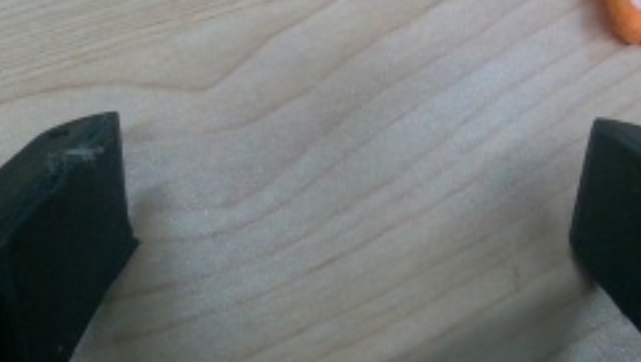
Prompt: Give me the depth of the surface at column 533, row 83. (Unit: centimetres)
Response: 11.5 cm.

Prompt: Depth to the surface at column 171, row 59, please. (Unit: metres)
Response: 0.114 m.

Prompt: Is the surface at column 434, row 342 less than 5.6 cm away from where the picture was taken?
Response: No.

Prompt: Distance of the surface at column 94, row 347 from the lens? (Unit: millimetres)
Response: 93 mm.

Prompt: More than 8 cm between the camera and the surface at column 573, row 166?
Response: Yes.

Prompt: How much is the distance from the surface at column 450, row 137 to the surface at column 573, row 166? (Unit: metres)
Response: 0.023 m.

